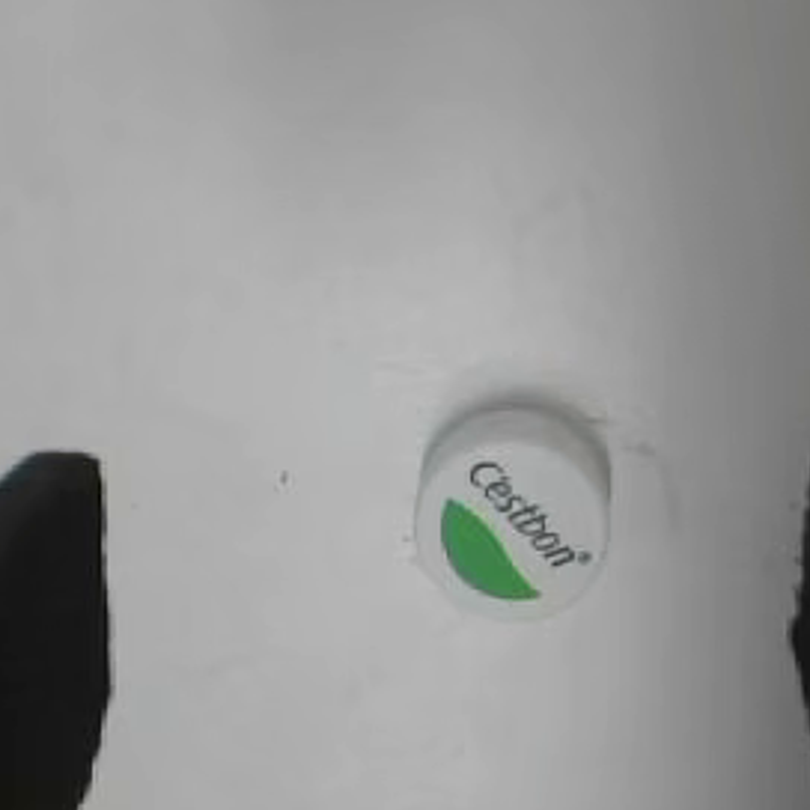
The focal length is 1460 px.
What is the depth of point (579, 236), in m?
0.222
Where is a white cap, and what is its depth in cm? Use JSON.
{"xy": [513, 498], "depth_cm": 22.1}
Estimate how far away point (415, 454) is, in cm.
23.1
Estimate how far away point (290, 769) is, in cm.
24.4
